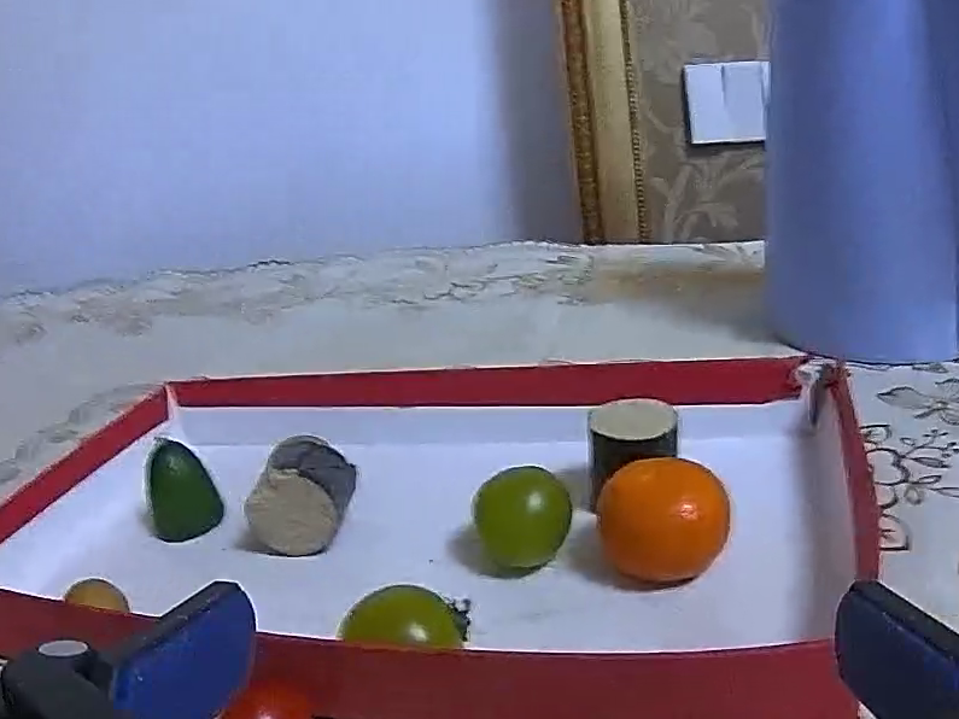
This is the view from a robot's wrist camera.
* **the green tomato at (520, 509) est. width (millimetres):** 33
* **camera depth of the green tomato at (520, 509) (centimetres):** 30
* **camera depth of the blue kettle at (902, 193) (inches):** 17
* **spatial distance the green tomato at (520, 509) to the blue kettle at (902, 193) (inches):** 10
